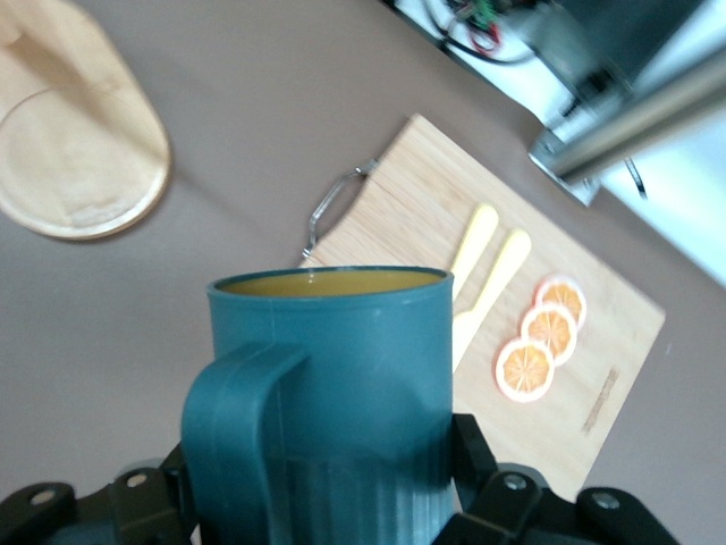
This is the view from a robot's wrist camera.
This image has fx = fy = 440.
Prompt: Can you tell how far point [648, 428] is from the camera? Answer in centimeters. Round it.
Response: 45

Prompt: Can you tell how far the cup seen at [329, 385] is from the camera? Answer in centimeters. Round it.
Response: 11

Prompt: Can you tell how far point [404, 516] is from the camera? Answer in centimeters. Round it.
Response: 12

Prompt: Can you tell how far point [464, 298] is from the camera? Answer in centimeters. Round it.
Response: 40

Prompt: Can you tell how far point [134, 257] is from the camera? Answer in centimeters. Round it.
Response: 36

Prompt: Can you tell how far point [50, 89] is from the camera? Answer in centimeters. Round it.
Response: 35

